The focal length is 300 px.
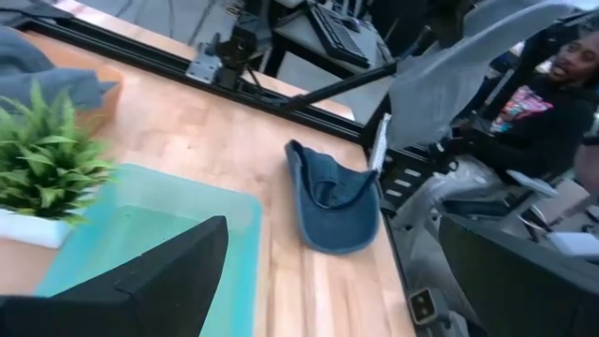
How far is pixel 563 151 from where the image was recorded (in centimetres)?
99.6

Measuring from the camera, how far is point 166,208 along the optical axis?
413mm

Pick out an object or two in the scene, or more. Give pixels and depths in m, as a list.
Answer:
- blue hat [335, 195]: 0.553 m

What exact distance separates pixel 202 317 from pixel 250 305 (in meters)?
0.252

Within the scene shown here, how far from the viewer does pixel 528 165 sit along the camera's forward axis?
3.571 ft

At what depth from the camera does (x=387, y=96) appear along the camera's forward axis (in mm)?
703

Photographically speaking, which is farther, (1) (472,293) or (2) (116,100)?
(2) (116,100)

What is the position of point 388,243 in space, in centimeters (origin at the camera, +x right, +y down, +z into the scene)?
(16.3, 13.6, 56.6)

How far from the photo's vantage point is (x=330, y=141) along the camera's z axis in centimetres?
73.7

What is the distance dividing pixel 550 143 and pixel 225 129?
1.079 meters

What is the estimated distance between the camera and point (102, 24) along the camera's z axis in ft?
2.176

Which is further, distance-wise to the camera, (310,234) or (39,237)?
(310,234)

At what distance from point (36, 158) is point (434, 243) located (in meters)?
2.094

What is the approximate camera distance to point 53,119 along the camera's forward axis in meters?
0.270

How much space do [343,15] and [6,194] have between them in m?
1.365

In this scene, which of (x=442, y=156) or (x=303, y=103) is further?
(x=442, y=156)

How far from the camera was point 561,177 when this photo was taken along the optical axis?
1059 mm

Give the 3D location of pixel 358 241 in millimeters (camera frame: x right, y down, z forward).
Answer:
(94, 116, 500)
